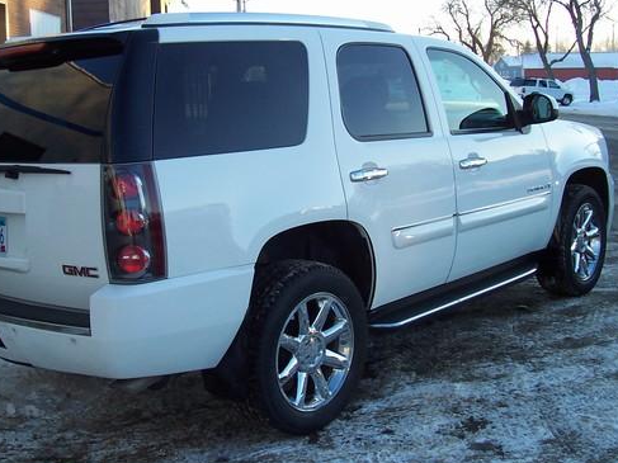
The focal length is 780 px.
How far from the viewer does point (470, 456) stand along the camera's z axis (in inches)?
140

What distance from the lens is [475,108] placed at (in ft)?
16.6

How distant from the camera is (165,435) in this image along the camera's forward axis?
151 inches

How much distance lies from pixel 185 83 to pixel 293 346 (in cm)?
132

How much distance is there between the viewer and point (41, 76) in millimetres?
3473

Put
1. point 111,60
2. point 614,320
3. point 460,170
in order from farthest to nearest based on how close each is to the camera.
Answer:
point 614,320 > point 460,170 > point 111,60

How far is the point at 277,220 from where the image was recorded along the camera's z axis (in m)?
3.52

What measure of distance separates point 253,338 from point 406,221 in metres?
1.17

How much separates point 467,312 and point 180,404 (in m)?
2.47

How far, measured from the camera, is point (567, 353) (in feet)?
15.9

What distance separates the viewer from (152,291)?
10.2 feet

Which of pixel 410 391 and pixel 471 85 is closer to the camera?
pixel 410 391

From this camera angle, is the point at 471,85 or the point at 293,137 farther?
the point at 471,85

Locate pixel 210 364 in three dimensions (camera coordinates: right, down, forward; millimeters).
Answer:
(-432, 581, 3405)

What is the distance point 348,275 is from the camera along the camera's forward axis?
4.21 m

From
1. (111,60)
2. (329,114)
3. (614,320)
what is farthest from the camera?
(614,320)

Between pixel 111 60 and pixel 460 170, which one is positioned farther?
pixel 460 170

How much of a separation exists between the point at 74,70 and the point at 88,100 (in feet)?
0.73

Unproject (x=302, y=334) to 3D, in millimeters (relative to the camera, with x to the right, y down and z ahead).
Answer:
(-31, 493, 3752)

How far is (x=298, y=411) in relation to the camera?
3.70m

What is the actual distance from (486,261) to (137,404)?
7.65 ft

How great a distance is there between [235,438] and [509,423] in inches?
52.9

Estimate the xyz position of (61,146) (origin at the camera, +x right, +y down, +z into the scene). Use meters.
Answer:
(-1.03, -0.35, 3.22)
